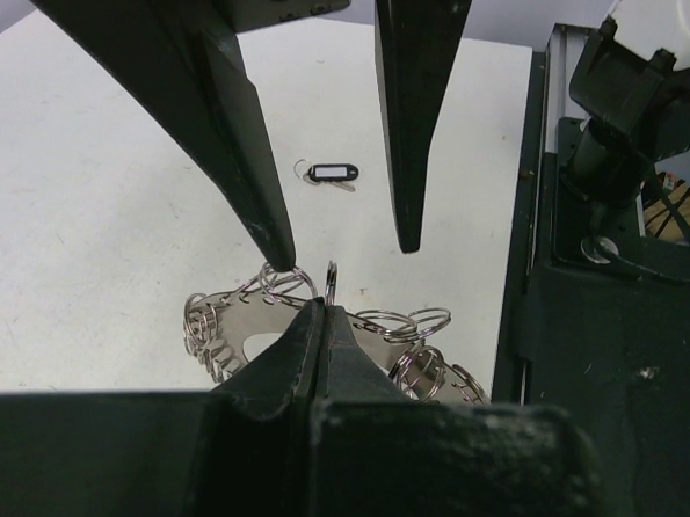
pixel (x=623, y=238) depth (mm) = 384
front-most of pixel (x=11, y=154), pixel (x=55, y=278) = pixel (x=55, y=278)
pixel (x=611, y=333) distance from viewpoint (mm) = 336
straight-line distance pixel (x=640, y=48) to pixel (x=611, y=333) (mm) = 197
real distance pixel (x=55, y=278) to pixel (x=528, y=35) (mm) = 635
